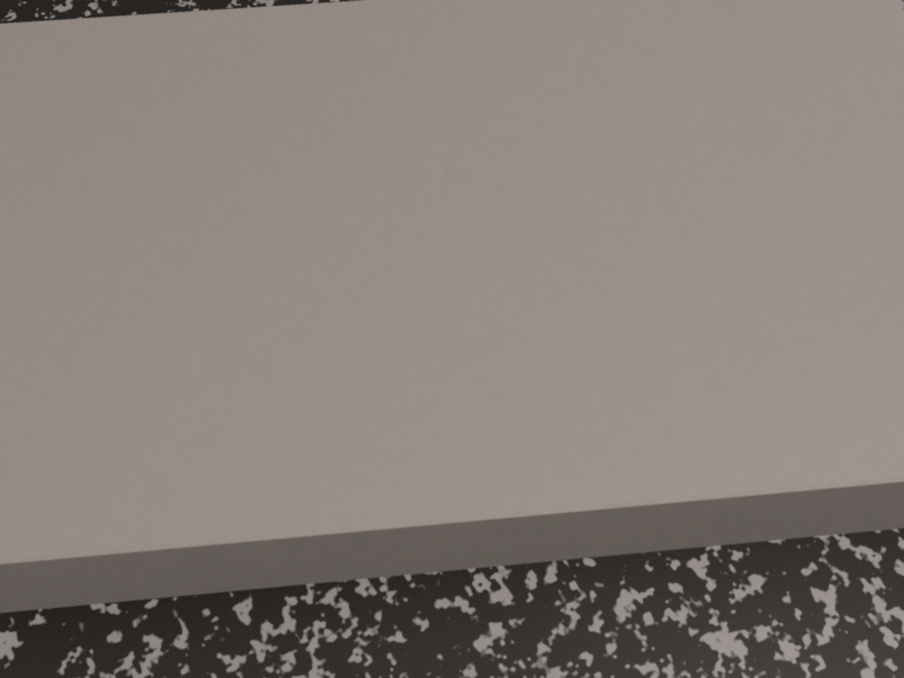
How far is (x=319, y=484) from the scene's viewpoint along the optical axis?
0.727ft

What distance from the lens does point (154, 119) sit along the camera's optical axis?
272mm

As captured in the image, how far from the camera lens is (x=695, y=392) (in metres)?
0.233

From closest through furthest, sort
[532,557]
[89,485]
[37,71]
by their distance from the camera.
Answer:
[89,485]
[532,557]
[37,71]

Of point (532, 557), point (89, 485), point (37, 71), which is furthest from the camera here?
point (37, 71)

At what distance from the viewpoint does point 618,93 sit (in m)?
0.278

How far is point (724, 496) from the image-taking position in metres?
0.221

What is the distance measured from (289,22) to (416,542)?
148 millimetres

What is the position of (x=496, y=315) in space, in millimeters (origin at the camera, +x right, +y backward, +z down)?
(10, -243, -5)

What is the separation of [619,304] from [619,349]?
0.012 metres

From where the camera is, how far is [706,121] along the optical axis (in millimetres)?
273

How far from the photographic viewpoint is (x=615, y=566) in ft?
0.805

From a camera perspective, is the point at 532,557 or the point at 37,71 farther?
the point at 37,71

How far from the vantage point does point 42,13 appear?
33.5 cm

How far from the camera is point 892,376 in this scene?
235 millimetres

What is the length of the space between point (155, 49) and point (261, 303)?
3.44 inches

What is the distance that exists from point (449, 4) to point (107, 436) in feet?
0.489

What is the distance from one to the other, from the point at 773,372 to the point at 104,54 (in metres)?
0.188

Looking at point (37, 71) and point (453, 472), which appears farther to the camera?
point (37, 71)

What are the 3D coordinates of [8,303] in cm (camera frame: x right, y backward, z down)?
(-10.0, -24.4, -0.8)

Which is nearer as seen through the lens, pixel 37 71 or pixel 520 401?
pixel 520 401

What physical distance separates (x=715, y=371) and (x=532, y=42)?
10.6cm

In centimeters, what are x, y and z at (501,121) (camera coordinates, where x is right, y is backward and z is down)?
(1.3, -27.3, -5.5)
